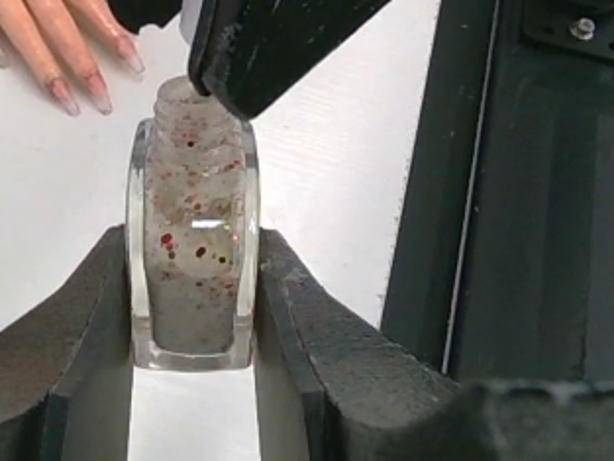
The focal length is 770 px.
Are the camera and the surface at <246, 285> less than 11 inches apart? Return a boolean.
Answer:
True
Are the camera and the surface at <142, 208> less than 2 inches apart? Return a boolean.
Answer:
False
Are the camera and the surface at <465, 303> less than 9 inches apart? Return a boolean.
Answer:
False
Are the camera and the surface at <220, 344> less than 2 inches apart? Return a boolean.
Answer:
False
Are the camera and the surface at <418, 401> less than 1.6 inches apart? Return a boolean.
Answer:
False
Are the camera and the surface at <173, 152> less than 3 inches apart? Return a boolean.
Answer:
False
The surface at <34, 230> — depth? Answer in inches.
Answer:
15.1
